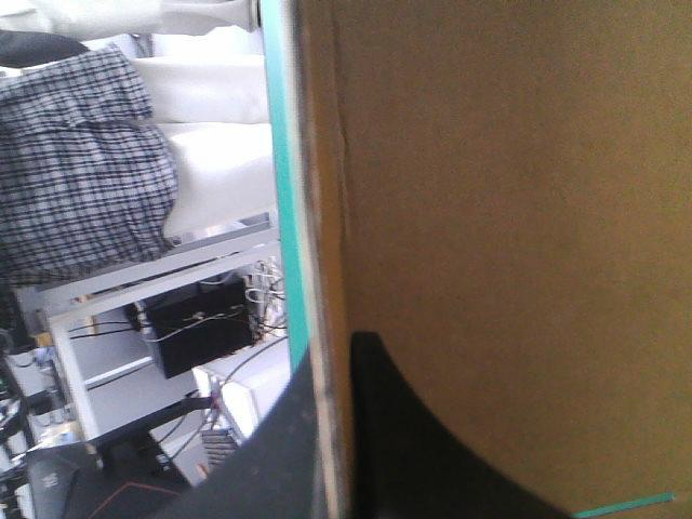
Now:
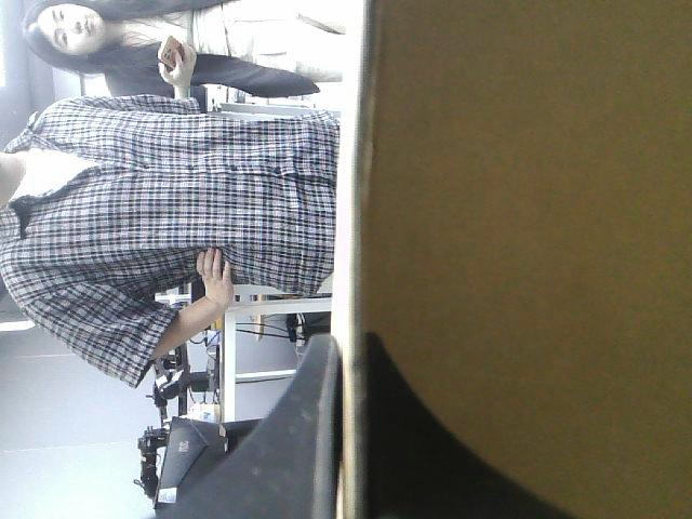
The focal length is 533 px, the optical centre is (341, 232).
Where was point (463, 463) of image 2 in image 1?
on the gripper
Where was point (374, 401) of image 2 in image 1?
on the gripper
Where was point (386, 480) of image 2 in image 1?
on the gripper
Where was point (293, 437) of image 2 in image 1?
on the gripper
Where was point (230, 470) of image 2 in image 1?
on the gripper
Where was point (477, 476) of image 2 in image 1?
on the gripper
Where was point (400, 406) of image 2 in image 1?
on the gripper
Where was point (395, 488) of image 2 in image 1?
on the gripper
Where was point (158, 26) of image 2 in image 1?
out of view
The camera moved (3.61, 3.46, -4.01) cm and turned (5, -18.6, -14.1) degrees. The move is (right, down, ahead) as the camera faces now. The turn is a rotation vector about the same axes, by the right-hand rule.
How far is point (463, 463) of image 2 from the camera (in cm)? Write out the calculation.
In image 1: it moves with the camera, so can't triangulate
Depth by eye ≈ 7.0 cm
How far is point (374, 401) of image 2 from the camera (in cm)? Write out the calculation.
In image 1: it moves with the camera, so can't triangulate
Depth by eye ≈ 8.7 cm
